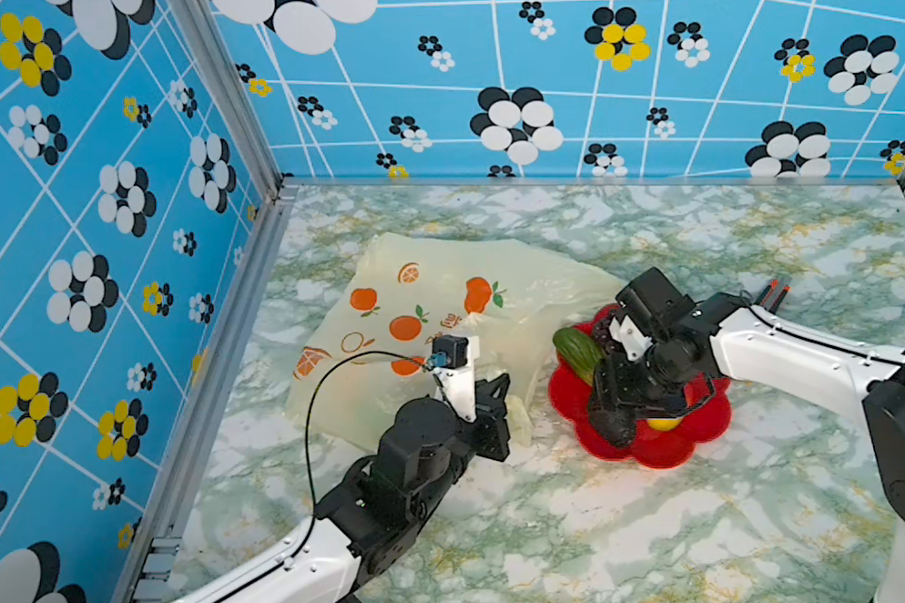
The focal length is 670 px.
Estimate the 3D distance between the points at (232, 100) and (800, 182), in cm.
101.3
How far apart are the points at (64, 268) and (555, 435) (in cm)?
63.0
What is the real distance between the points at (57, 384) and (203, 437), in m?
0.238
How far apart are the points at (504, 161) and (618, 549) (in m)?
0.697
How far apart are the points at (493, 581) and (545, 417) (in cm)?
21.9
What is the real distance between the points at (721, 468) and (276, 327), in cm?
69.3
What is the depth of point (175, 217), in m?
0.964
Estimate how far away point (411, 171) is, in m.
1.249
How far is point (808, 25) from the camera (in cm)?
102.9
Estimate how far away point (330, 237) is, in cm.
115.3
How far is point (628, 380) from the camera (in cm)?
82.0
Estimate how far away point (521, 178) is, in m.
1.276
